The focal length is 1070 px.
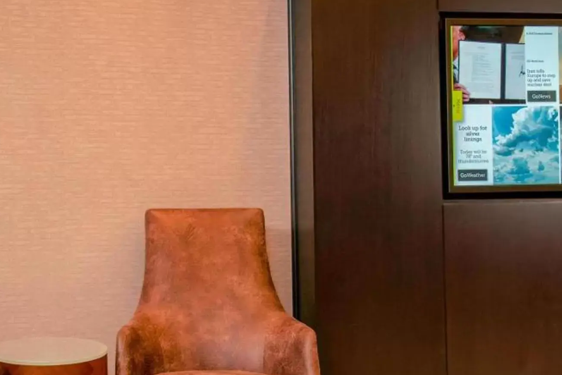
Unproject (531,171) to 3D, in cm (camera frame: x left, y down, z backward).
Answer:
(-110, -7, -469)

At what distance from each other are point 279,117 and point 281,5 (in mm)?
505

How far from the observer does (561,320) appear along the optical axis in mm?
4723

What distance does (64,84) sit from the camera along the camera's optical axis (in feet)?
14.7

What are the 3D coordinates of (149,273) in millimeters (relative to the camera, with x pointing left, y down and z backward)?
(526, 345, -4267)

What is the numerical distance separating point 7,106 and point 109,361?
123 cm

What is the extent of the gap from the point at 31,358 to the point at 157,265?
0.77 metres

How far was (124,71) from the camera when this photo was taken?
460 centimetres

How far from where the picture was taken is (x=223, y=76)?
188 inches

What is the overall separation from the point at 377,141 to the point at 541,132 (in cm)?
74

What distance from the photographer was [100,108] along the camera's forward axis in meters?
4.56

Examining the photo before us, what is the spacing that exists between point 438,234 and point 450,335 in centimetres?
45

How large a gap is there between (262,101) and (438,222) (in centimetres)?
97

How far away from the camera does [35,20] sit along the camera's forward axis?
4439 millimetres

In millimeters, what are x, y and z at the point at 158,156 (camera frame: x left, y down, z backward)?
(532, -133, -4667)

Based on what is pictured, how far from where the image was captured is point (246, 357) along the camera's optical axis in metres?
4.11

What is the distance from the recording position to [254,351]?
4107 millimetres

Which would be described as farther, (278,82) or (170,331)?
(278,82)

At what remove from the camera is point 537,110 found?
15.4ft
